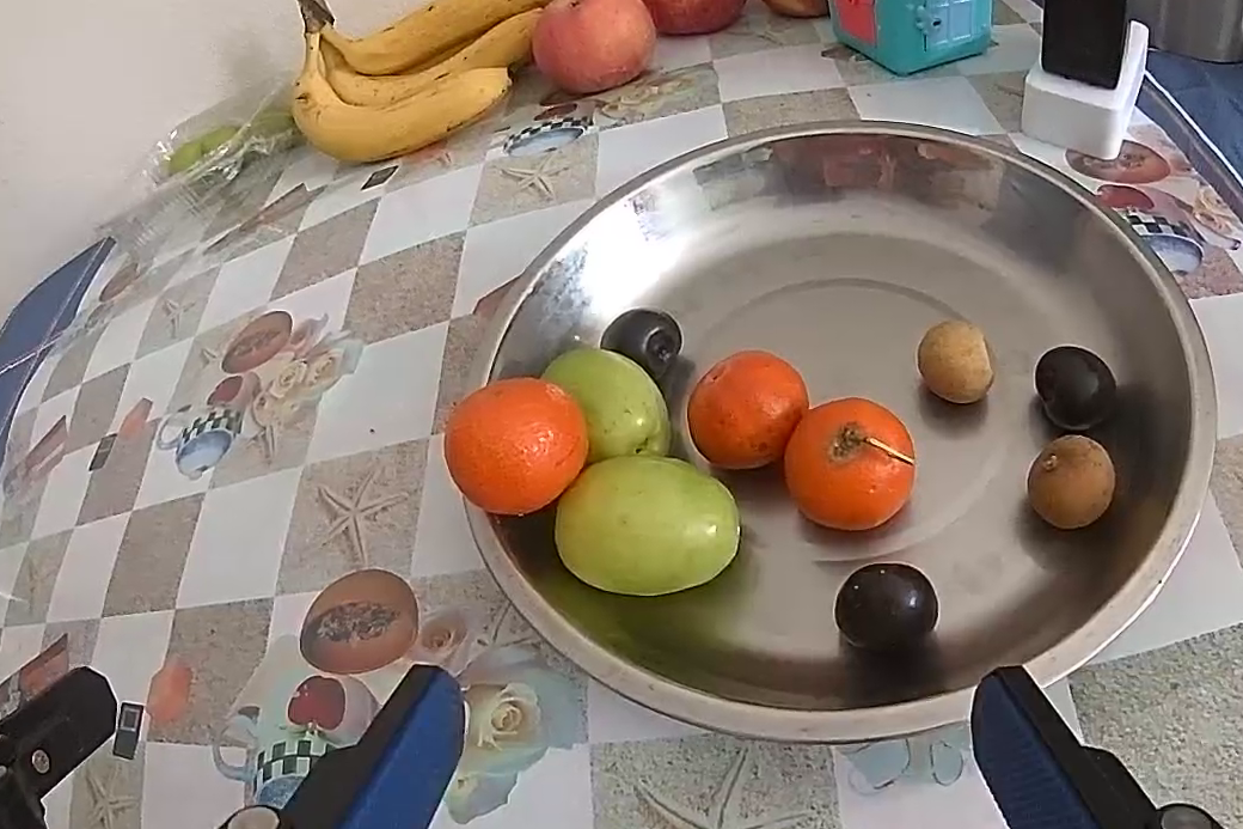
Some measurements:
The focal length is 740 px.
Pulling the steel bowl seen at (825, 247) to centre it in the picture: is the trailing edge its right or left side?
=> right
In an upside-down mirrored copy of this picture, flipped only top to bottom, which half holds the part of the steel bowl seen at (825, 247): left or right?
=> right
